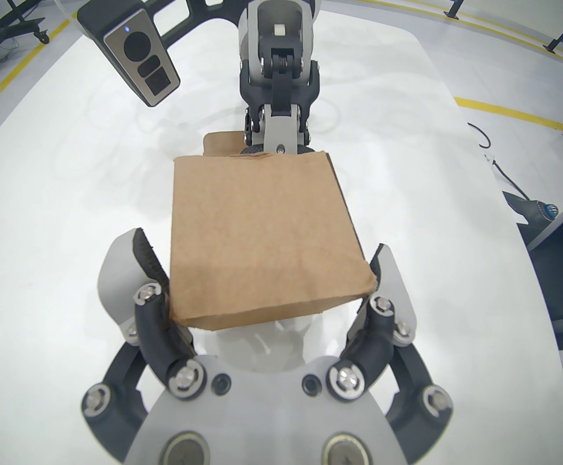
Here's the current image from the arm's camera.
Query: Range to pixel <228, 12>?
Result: About 6.1 inches.
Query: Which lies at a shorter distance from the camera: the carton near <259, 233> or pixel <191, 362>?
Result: Pixel <191, 362> sits closer.
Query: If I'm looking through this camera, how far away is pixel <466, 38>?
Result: It's 69.6 inches away.
